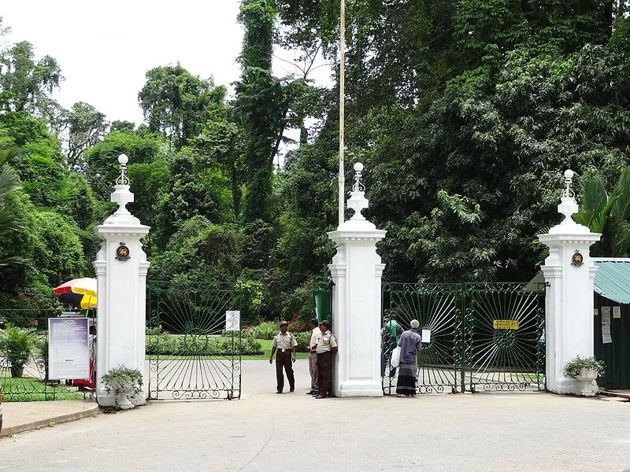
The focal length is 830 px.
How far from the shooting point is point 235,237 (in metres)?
49.7

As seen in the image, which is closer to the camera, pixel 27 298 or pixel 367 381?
pixel 367 381

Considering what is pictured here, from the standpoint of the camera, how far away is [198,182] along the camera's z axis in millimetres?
56375

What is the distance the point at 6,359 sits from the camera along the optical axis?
17344 millimetres

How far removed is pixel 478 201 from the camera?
25469 mm

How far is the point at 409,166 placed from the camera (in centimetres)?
2725

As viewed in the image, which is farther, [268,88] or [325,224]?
[268,88]

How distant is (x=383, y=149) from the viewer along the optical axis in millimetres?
29984

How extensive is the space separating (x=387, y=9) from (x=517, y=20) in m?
5.48

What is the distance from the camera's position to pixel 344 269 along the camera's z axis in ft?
53.0

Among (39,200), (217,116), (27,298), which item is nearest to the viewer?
(27,298)

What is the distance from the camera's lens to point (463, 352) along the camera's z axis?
16.8m

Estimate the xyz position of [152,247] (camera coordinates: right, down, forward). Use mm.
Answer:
(-11120, 781, 56688)

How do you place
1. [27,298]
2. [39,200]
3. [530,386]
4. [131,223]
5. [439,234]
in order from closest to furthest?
[131,223] < [530,386] < [439,234] < [27,298] < [39,200]

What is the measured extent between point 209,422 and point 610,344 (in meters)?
9.04

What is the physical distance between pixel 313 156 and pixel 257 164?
1338 centimetres

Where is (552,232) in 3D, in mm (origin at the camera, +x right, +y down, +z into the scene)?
(4860, -73, 16969)

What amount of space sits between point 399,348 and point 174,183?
41207 mm

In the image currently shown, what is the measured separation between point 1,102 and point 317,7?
23.0 m

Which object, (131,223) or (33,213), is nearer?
(131,223)

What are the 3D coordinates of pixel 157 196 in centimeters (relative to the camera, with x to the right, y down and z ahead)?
(-1132, -286, 5972)

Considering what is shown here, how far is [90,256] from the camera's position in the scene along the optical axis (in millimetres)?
53219

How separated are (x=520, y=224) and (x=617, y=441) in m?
13.7
